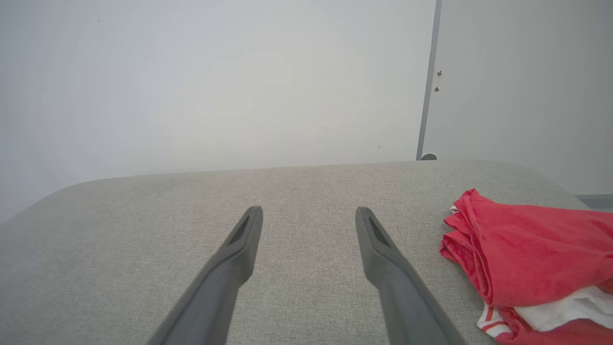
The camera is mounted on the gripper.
<question>Looking at this photo, what's the depth of the spot at pixel (x=220, y=36)?</question>
<answer>21.9 inches</answer>
<question>Looking at this photo, what's the depth of the spot at pixel (x=291, y=24)?</question>
<answer>21.0 inches</answer>
<question>Looking at this photo, what's the depth of the spot at pixel (x=353, y=295)?</question>
<answer>9.0 inches</answer>
<question>Looking at this photo, what's the depth of the spot at pixel (x=538, y=286)?</question>
<answer>7.0 inches</answer>
<question>Looking at this photo, what's the depth of the spot at pixel (x=91, y=240)?</question>
<answer>13.9 inches</answer>
<question>Looking at this photo, what's the depth of the spot at pixel (x=431, y=132)?</question>
<answer>25.0 inches</answer>
